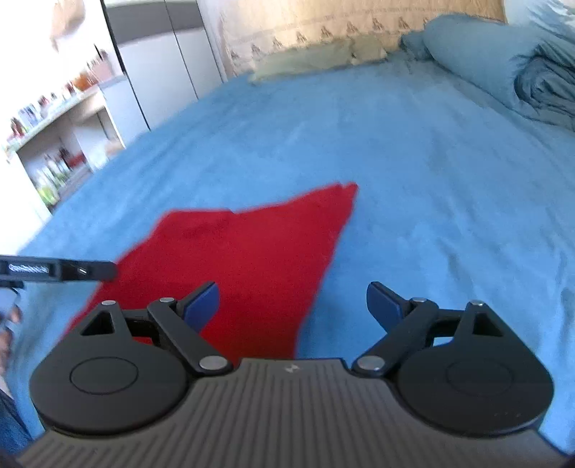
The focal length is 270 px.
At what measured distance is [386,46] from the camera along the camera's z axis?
1.213m

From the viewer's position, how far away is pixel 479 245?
0.580 ft

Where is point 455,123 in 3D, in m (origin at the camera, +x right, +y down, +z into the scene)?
(0.300, -0.208, 0.399)

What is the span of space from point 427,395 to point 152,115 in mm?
1491

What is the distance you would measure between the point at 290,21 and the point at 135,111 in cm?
107.6

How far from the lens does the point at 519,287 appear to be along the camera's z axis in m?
0.135

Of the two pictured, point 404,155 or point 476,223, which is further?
point 404,155

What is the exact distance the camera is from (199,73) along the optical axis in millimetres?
1520

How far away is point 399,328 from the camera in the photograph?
74mm

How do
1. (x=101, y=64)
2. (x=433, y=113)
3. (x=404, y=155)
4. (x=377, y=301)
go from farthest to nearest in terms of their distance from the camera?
(x=101, y=64)
(x=433, y=113)
(x=404, y=155)
(x=377, y=301)

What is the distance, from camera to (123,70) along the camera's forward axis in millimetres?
921

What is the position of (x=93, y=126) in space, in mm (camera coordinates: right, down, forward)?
(-1098, -597, 1067)

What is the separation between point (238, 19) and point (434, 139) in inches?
68.53

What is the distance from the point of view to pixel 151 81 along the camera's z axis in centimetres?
110.1

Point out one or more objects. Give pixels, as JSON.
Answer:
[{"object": "cloth", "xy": [244, 259]}]

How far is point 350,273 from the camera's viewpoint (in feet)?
0.631

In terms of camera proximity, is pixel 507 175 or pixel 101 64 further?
pixel 101 64

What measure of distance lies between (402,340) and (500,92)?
58.4 centimetres
